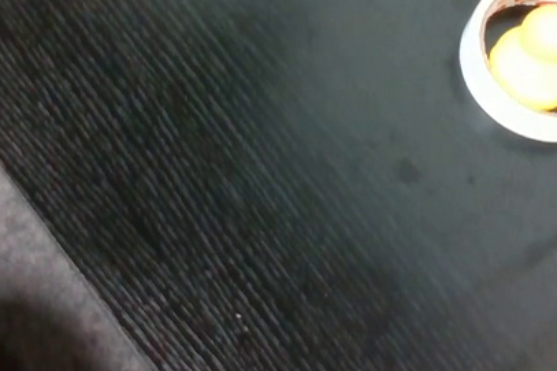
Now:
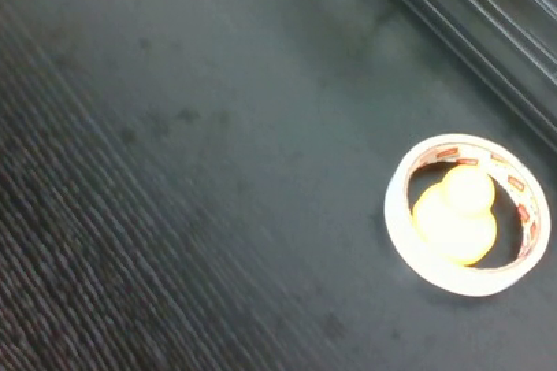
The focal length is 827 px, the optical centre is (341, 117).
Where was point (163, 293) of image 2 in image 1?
[237, 137]
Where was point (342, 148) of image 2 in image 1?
out of view
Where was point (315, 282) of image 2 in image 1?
[388, 128]
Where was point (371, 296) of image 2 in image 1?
[445, 142]
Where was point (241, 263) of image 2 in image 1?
[313, 109]
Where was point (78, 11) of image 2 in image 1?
out of view
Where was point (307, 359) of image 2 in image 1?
[381, 202]
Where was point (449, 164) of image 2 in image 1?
[529, 7]
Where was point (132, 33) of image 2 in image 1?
out of view
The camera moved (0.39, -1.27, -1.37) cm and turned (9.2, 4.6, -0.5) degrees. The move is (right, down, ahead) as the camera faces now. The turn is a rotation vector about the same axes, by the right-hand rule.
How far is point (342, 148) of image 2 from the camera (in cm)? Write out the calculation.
In image 1: out of view, so can't triangulate
Estimated depth ≈ 49.3 cm
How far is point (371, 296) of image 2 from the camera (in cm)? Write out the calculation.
In image 1: (445, 142)
Lens distortion: small
Corrected for the turn = (445, 142) rotated by (-9.2, -4.6, 0.5) degrees = (378, 277)
Disparity in y = 277 - 296 = -19 px
Pixels from centre = 277 - 117 = 160 px
Depth = (focal length * move down - pixels from centre * move ahead) / disparity = (827 * (-1.27) - 160 * (-1.37)) / (-19) = (-1050.29 - (-219.2)) / (-19) = -831.09 / (-19) = 43.7 cm
